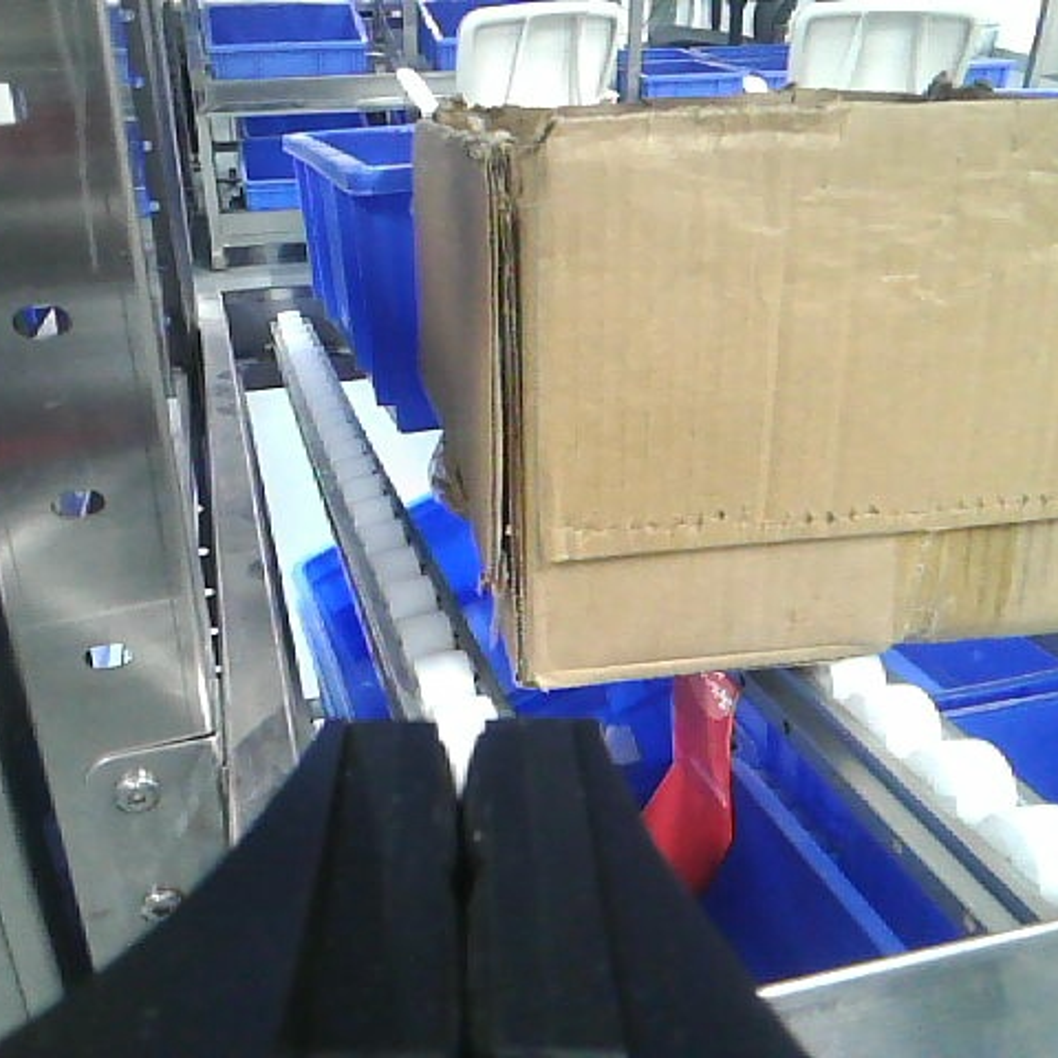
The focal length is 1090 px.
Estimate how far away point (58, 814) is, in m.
0.31
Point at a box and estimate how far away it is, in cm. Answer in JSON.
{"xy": [818, 378], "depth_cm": 35.4}
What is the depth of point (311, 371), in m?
0.83
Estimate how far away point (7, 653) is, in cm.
27.8
